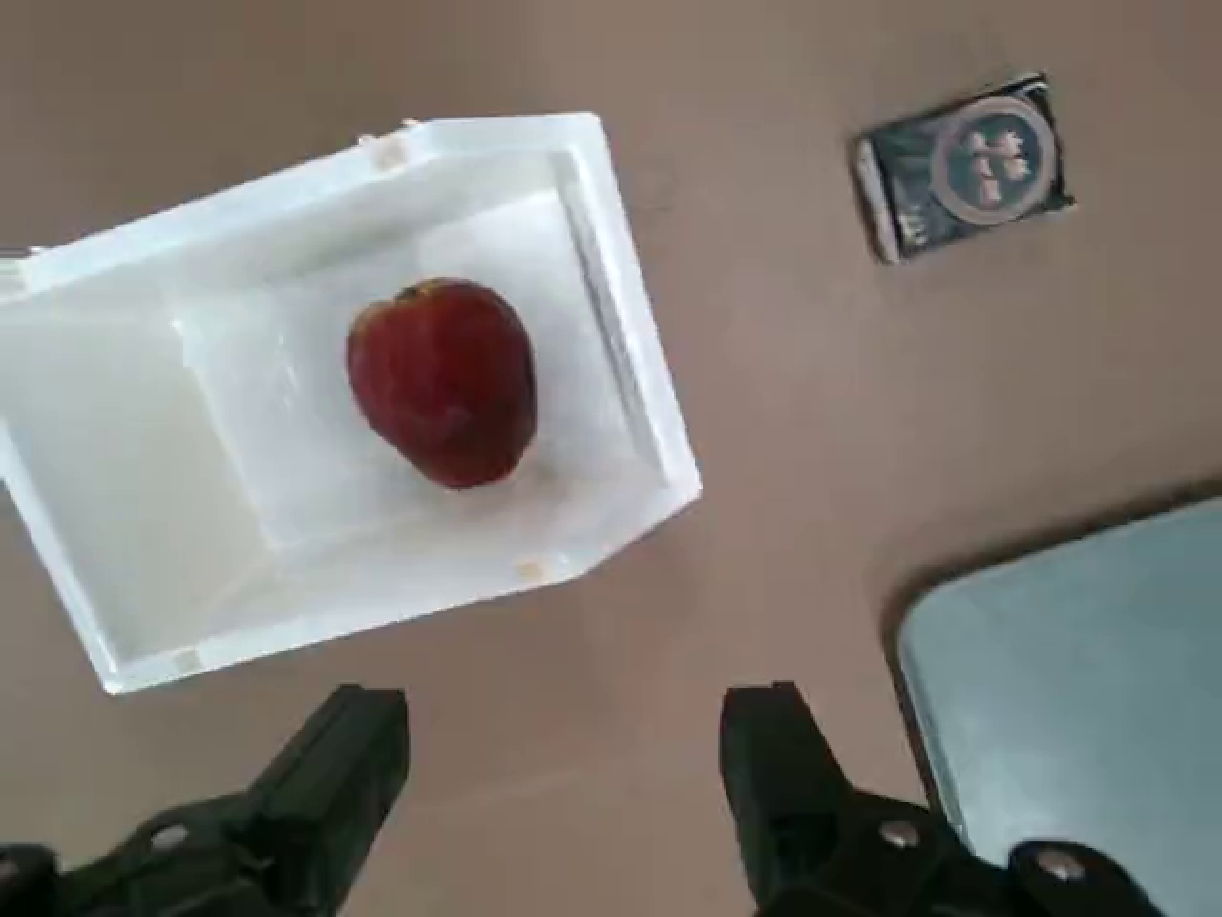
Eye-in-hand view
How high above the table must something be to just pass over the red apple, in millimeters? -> Measured up from the table, the highest point of the red apple is at 76 millimeters.
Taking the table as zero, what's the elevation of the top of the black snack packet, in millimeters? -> The top of the black snack packet is 25 millimeters above the table.
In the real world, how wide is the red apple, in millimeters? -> Measured across, the red apple comes to 73 millimeters.
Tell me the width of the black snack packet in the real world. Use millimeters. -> The black snack packet is approximately 52 millimeters in width.
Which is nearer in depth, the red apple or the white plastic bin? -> Depth-wise, of the red apple and the white plastic bin, the nearer is the red apple.
